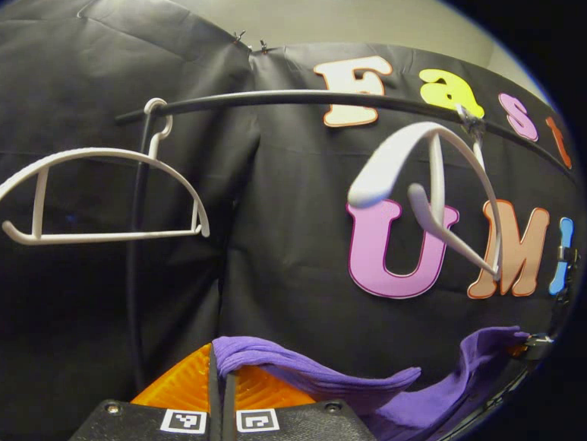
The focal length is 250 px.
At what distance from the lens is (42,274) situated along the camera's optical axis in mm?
207

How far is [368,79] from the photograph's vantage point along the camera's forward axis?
636 millimetres

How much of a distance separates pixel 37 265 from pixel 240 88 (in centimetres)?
80.8

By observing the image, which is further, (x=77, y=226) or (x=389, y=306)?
(x=389, y=306)

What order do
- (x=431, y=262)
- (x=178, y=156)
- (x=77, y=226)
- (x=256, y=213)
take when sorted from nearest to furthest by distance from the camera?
(x=77, y=226), (x=178, y=156), (x=431, y=262), (x=256, y=213)

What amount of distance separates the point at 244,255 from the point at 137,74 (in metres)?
0.596

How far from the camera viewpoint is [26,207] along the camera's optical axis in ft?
0.563

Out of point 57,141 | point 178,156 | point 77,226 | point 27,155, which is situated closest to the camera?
point 27,155

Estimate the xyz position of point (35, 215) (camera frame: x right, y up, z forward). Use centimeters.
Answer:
(-15.4, 0.7, 8.5)

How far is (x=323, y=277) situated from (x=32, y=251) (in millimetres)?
621

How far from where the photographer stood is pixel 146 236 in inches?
8.98

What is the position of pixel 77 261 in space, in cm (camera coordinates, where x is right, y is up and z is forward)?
(-33.3, -7.2, 26.3)

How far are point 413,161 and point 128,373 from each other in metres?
0.909

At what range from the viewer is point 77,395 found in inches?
8.12

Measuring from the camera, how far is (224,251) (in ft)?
2.181

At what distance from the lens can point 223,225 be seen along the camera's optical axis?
2.111 ft

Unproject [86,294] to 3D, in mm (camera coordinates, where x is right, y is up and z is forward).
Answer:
(-346, -147, 287)

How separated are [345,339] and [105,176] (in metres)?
0.655

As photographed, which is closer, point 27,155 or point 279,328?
point 27,155

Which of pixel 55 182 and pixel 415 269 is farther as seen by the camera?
pixel 415 269

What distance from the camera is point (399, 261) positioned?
57.6 cm

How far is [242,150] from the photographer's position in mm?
668

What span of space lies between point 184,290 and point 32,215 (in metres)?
0.403
